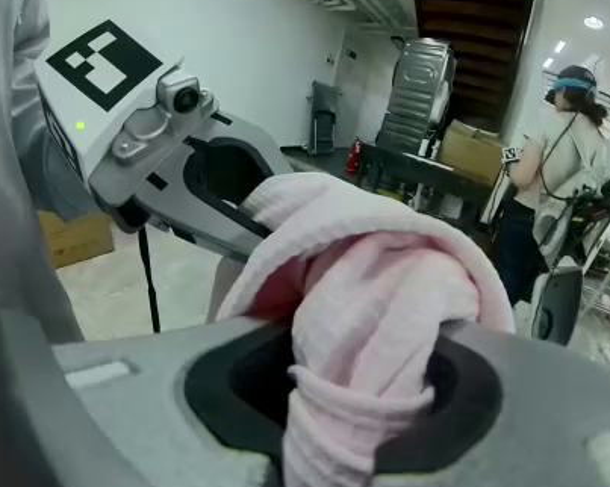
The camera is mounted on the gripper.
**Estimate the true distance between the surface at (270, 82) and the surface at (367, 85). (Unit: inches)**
Around 90.5 inches.

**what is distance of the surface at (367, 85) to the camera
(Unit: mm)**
It's roughly 3620 millimeters from the lens.

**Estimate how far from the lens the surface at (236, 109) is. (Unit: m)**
2.375 meters or so.

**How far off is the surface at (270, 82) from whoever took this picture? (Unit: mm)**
Depth: 2427 millimeters.

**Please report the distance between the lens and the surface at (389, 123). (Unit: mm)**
The depth is 2042 millimeters.

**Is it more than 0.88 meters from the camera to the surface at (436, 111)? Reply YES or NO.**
YES

